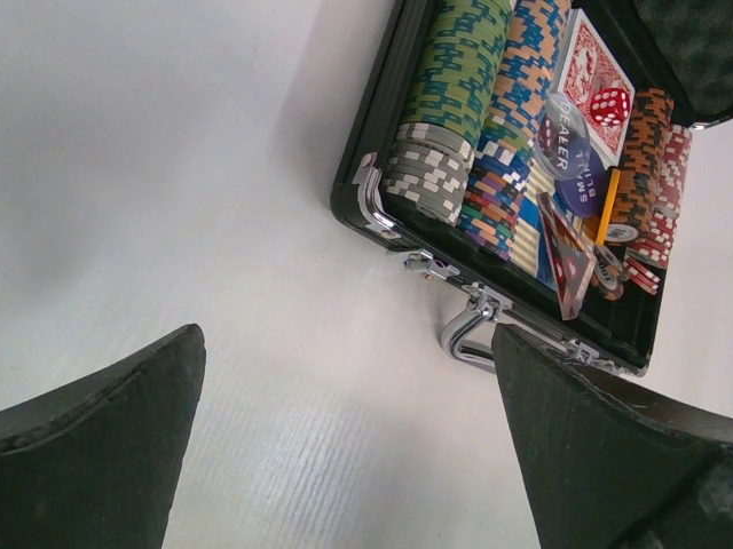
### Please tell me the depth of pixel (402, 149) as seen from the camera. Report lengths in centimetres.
20.5

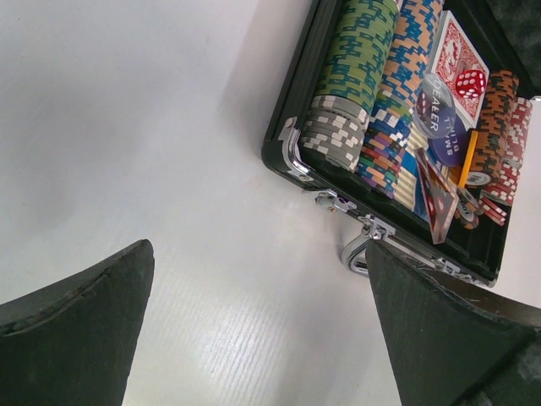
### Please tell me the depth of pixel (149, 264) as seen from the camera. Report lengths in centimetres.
14.3

